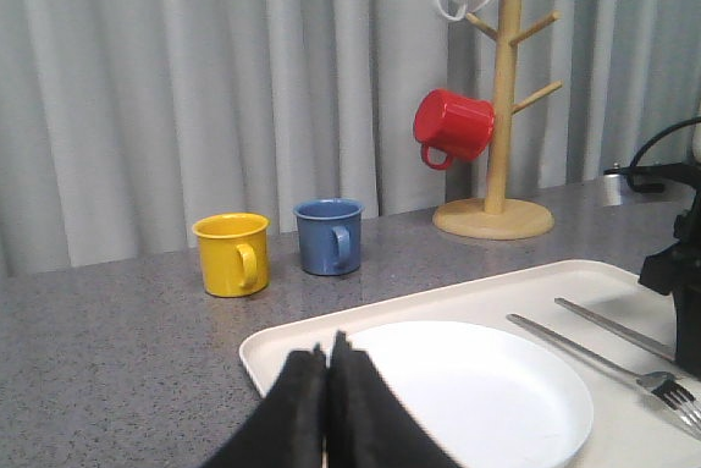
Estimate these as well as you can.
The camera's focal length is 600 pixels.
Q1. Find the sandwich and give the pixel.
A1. The camera can't see the sandwich from here.

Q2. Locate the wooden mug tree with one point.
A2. (503,113)

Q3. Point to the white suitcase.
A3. I don't see any white suitcase in this image.

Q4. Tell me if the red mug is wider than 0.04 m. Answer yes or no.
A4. yes

